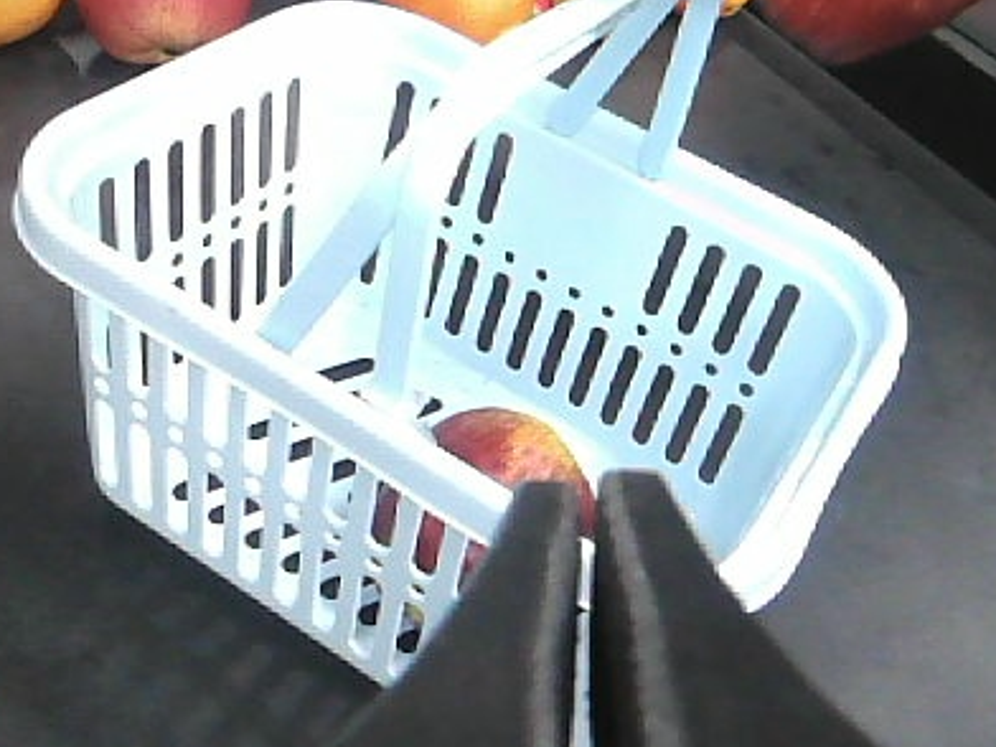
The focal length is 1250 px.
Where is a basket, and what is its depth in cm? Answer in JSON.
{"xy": [344, 224], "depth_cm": 32.5}
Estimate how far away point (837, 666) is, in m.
0.495
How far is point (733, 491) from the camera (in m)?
0.515
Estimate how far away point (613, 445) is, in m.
0.543
